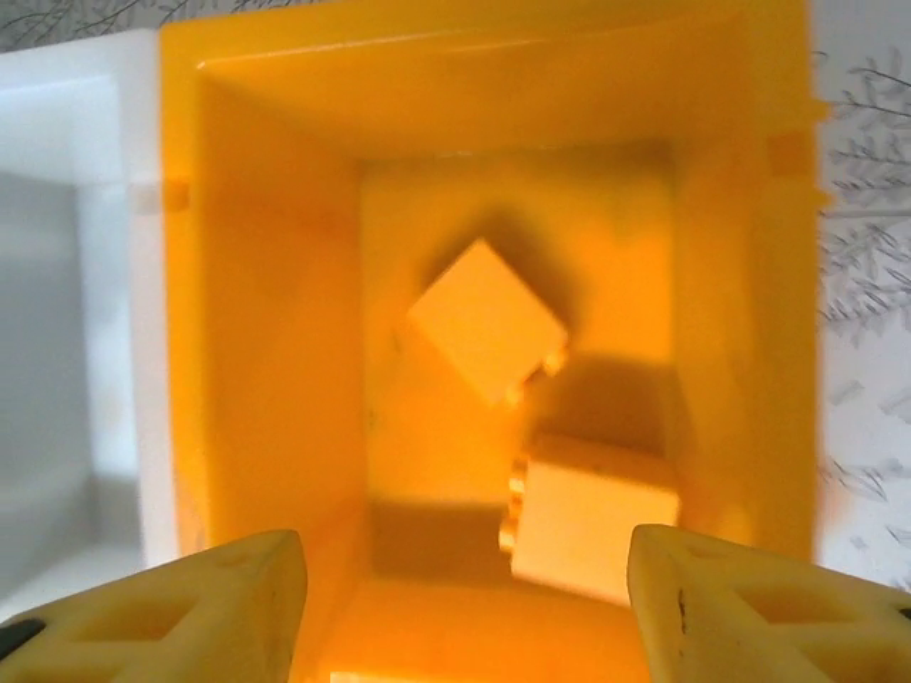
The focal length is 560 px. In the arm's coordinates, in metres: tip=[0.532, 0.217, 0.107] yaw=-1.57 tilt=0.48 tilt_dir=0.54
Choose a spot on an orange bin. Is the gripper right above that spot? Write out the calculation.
Orange bin: pixel (621, 143)
Spot straight below the gripper: (519, 467)
Error right in the image: about 0.027 m
Error up in the image: about 0.091 m
Image right, in the arm's axes = (cos(yaw), sin(yaw)) = (cos(-1.57), sin(-1.57)) = (0.001, -1.000)
Image up, in the arm's axes = (-sin(yaw), cos(yaw)) = (1.000, 0.001)
Move = error right * image right + error up * image up = 0.027 * (0.001, -1.000) + 0.091 * (1.000, 0.001) = (0.091, -0.027) m
New position = tip + move = (0.532, 0.217) + (0.091, -0.027) = (0.623, 0.190) m
Length of the move = sqrt(0.091^2 + (-0.027)^2) = 0.095 m
Lined up (within 0.02 m)? 0.095 >= 0.02, so no
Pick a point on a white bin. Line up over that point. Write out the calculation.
White bin: pixel (87, 491)
Spot straight below the gripper: (519, 467)
Error right in the image: about -0.183 m
Error up in the image: about -0.028 m
Image right, in the arm's axes = (cos(yaw), sin(yaw)) = (cos(-1.57), sin(-1.57)) = (0.001, -1.000)
Image up, in the arm's axes = (-sin(yaw), cos(yaw)) = (1.000, 0.001)
Move = error right * image right + error up * image up = -0.183 * (0.001, -1.000) + (-0.028) * (1.000, 0.001) = (-0.028, 0.183) m
New position = tip + move = (0.532, 0.217) + (-0.028, 0.183) = (0.504, 0.400) m
Length of the move = sqrt((-0.028)^2 + 0.183^2) = 0.185 m
Lined up to begin with (within 0.02 m)? 0.185 >= 0.02, so no
